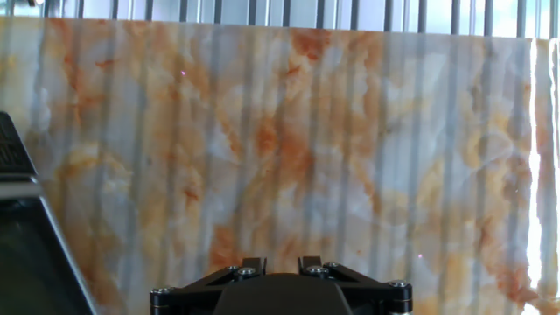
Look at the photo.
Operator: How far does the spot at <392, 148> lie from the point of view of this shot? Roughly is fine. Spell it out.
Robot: Forty-seven centimetres.
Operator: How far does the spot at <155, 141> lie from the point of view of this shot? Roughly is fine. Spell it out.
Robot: Forty-six centimetres.
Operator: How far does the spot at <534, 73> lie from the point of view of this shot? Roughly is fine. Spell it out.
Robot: Forty-seven centimetres.
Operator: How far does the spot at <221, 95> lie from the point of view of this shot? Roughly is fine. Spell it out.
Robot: Forty-six centimetres.
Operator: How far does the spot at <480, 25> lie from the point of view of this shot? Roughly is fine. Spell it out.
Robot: Forty-seven centimetres.
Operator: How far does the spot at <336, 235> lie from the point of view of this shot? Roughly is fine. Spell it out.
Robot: Forty-six centimetres.
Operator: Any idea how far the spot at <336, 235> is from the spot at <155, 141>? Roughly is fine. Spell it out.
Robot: Twenty-four centimetres.
